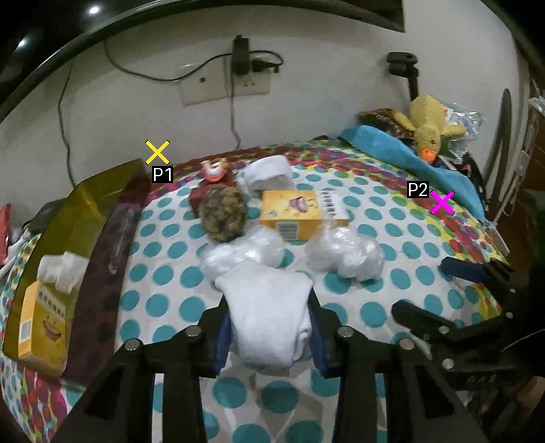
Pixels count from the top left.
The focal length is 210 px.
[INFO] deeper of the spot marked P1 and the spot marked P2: The spot marked P1
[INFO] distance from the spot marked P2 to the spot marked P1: 543mm
